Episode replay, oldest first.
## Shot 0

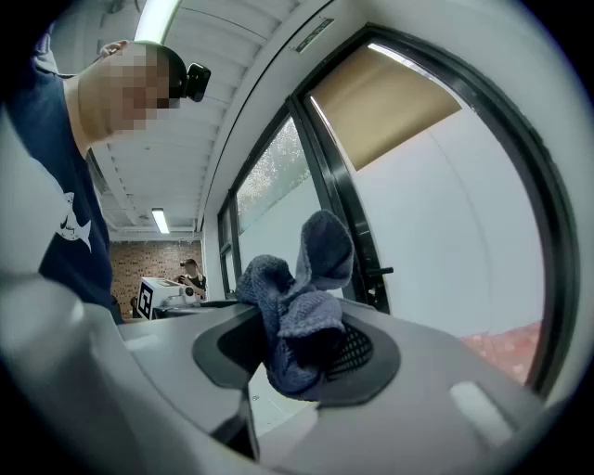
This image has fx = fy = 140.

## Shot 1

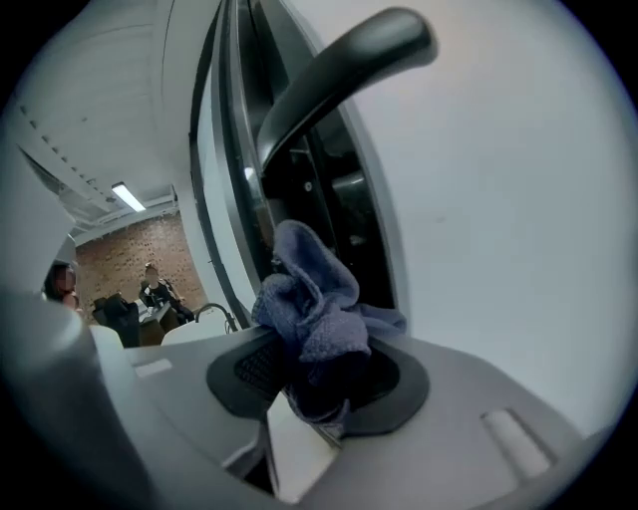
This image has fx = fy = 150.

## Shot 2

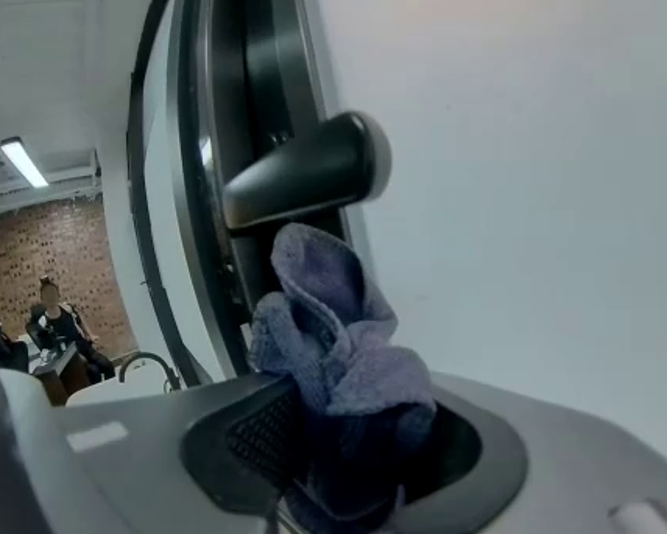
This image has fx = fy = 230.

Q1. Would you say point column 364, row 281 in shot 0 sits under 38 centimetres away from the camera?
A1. No.

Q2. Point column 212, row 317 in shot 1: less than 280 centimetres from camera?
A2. Yes.

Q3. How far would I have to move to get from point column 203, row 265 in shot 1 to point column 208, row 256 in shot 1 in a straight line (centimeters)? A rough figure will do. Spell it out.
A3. Seventeen centimetres.

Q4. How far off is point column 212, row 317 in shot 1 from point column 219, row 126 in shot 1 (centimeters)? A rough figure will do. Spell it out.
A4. One hundred fifty-eight centimetres.

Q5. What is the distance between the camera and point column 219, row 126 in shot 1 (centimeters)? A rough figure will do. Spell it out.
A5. Fourteen centimetres.

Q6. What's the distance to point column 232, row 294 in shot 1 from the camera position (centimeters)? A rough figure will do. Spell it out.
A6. One hundred fifty centimetres.

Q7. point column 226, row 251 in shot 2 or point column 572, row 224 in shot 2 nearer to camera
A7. Point column 572, row 224 in shot 2.

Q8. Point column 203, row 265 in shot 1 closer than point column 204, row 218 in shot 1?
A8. No.

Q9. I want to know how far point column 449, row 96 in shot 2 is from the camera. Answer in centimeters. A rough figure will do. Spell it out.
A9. Eight centimetres.

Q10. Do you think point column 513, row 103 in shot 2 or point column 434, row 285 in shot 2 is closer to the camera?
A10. Point column 513, row 103 in shot 2.

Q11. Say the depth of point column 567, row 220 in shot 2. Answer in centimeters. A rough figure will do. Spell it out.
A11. Seven centimetres.

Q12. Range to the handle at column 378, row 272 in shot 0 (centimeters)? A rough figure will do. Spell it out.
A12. Fifty centimetres.

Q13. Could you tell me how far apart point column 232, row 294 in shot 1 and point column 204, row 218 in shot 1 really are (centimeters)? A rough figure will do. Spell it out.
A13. Eighty-eight centimetres.

